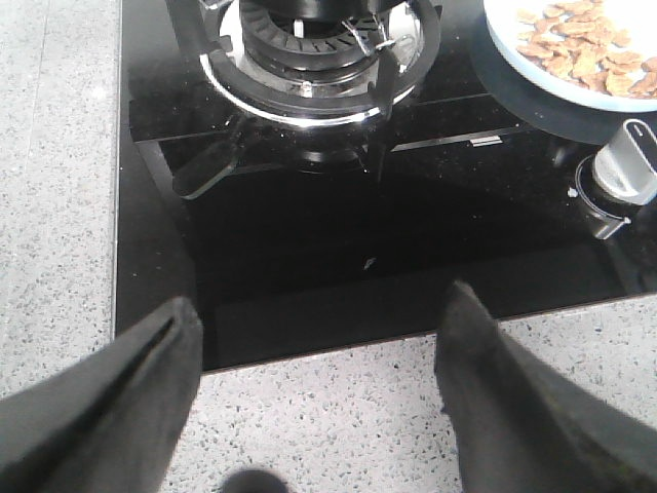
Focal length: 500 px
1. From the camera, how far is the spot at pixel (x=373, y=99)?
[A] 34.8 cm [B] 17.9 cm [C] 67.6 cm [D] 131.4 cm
A
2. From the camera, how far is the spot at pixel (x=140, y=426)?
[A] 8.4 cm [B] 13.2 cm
A
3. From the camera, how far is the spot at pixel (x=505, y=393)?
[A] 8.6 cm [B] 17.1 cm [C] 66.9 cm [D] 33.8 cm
A
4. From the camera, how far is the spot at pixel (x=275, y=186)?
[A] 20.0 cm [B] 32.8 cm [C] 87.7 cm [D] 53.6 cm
B
